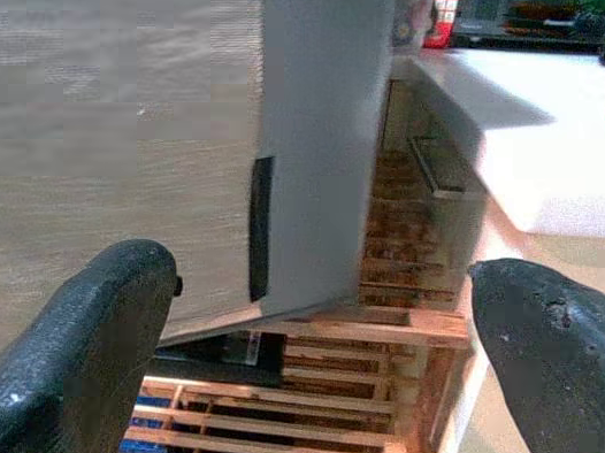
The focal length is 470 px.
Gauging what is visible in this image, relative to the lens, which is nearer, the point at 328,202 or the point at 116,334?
the point at 116,334

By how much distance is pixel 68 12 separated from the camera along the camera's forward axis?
21.9 cm

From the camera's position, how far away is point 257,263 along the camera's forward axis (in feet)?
1.094

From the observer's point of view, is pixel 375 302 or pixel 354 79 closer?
pixel 354 79

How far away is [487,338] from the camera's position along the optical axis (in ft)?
0.318

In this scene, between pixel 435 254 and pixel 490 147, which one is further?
pixel 435 254

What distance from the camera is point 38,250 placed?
0.271 meters

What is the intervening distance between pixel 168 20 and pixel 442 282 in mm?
324

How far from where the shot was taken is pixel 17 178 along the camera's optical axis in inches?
9.75

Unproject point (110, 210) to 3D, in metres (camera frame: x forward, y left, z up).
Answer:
(0.272, 0.114, 0.009)

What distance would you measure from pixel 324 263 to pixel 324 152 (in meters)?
0.097

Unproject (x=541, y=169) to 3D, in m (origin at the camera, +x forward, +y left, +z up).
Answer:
(0.278, -0.140, 0.033)

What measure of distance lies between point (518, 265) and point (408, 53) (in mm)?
690

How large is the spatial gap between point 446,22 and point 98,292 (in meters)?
0.845

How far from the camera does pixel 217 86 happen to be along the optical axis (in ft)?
0.845

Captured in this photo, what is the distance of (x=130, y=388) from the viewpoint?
0.081m

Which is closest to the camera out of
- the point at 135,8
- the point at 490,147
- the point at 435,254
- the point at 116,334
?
the point at 116,334

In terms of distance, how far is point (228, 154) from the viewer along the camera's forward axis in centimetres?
28.0

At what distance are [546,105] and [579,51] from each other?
0.552 meters

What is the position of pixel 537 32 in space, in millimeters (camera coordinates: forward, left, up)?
(892, -444, 366)

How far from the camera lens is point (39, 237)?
0.267m

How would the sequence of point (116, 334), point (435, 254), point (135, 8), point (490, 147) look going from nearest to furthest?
point (116, 334) < point (135, 8) < point (490, 147) < point (435, 254)
